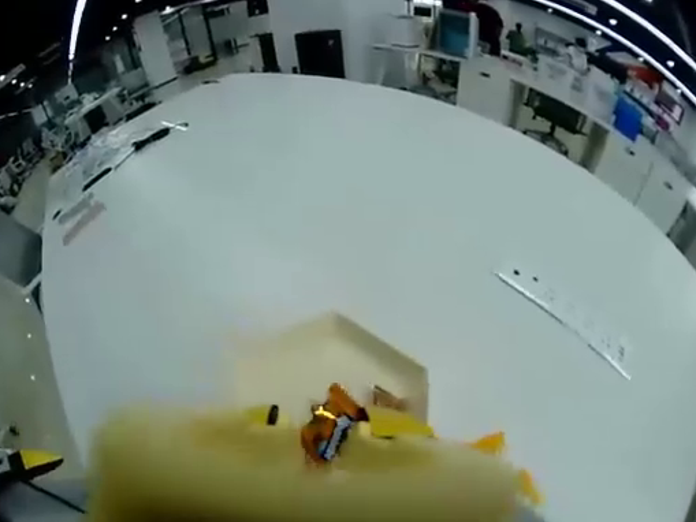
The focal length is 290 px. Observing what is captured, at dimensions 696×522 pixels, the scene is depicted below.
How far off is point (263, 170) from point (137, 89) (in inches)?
238.09

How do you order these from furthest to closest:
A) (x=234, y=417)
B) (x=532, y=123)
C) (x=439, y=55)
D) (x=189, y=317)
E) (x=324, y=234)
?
1. (x=532, y=123)
2. (x=439, y=55)
3. (x=324, y=234)
4. (x=189, y=317)
5. (x=234, y=417)

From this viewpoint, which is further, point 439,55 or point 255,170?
point 439,55

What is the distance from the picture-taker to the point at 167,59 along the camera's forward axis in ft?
13.146

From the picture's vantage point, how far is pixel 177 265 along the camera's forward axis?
374 millimetres

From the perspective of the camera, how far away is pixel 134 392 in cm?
24.6

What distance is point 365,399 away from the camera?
25.2cm

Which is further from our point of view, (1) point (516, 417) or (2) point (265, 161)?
(2) point (265, 161)

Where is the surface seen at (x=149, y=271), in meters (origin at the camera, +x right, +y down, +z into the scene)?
(-0.304, 0.011, 0.368)

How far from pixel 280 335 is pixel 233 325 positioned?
0.257ft

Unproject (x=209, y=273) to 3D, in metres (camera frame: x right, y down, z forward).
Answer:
(-0.189, 0.016, 0.363)

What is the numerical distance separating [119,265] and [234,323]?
271mm

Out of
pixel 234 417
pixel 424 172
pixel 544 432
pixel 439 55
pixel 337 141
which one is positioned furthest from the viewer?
pixel 439 55

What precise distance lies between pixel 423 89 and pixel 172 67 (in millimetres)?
5303

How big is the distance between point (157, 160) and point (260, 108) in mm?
358

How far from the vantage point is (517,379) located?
263 millimetres

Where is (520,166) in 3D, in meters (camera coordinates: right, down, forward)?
(0.403, -0.224, 0.556)

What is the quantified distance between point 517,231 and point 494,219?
0.045m

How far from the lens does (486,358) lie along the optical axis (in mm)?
282

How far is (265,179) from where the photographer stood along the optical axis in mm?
506

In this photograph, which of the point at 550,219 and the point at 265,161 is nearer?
the point at 550,219

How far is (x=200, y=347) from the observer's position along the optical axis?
0.292m

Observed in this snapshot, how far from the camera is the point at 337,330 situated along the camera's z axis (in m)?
0.288
